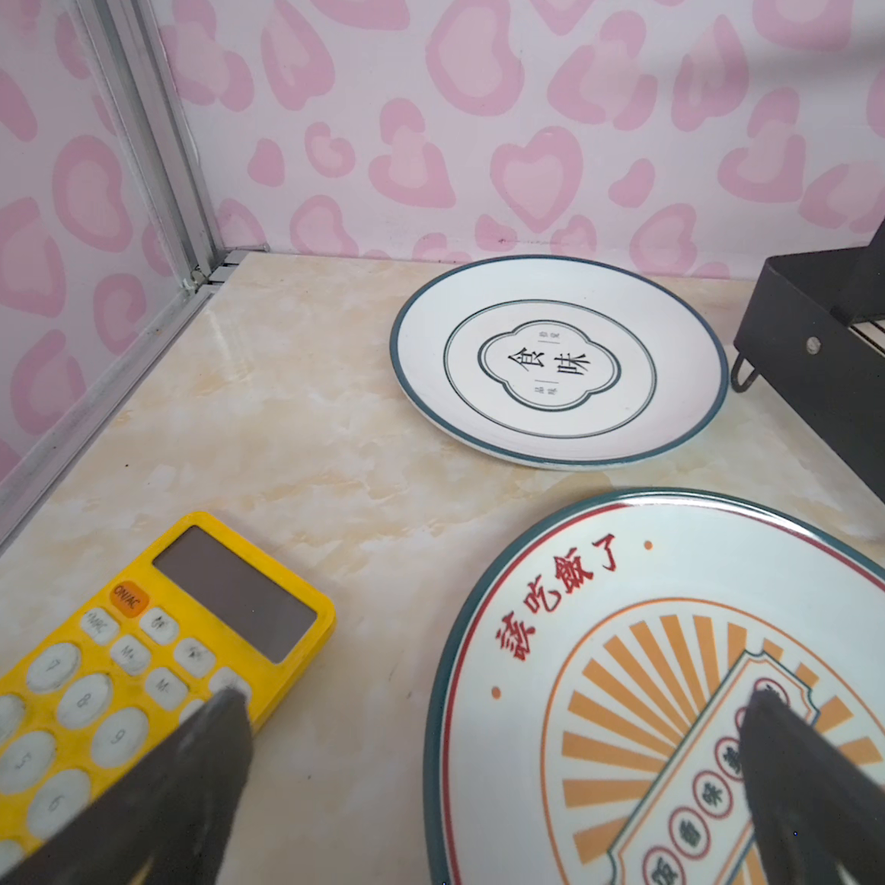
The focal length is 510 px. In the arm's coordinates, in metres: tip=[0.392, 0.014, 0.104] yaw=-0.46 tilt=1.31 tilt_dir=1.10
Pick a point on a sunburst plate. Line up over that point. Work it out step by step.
Sunburst plate: at (688, 604)
Going straight down, the gripper lands at: (473, 838)
Offset right in the picture ≈ 0.088 m
Offset up in the picture ≈ 0.075 m
Picture right, in the arm's axes = (cos(yaw), sin(yaw)) = (cos(-0.46), sin(-0.46)) = (0.896, -0.444)
Picture up, in the arm's axes = (-sin(yaw), cos(yaw)) = (0.444, 0.896)
Move = offset right · picture right + offset up · picture up = 0.088 · (0.896, -0.444) + 0.075 · (0.444, 0.896) = (0.112, 0.028) m
Goal = tip + move = (0.392, 0.014) + (0.112, 0.028) = (0.504, 0.042) m
Distance to move = √(0.112² + 0.028²) = 0.115 m
Lined up before moving (within 0.02 m)? 0.115 ≥ 0.02, so no
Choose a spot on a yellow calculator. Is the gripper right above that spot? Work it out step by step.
Yellow calculator: at (94, 682)
Going straight down, the gripper lands at: (473, 838)
Offset right in the picture ≈ -0.130 m
Offset up in the picture ≈ 0.043 m
Picture right, in the arm's axes = (cos(yaw), sin(yaw)) = (cos(-0.46), sin(-0.46)) = (0.896, -0.444)
Picture up, in the arm's axes = (-sin(yaw), cos(yaw)) = (0.444, 0.896)
Move = offset right · picture right + offset up · picture up = -0.130 · (0.896, -0.444) + 0.043 · (0.444, 0.896) = (-0.097, 0.096) m
Goal = tip + move = (0.392, 0.014) + (-0.097, 0.096) = (0.295, 0.110) m
Distance to move = √((-0.097)² + 0.096²) = 0.136 m
Lined up (within 0.02 m)? 0.136 ≥ 0.02, so no
